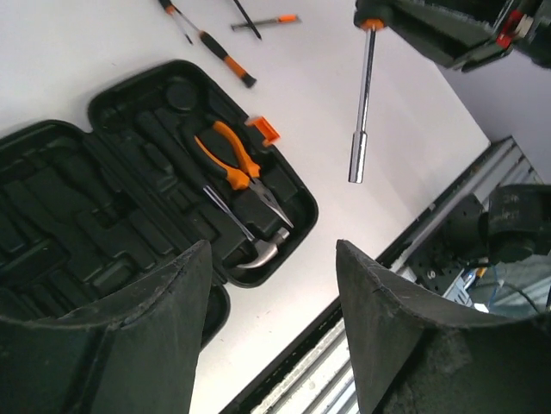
If this photo were printed on thin paper and viewed from the front, which side would the metal shaft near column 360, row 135 be on, left or right? Answer in JSON. Answer: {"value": "right"}
If the robot shifts sideways to the camera's right, does it go away from or toward the metal shaft? Answer in JSON. Answer: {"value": "toward"}
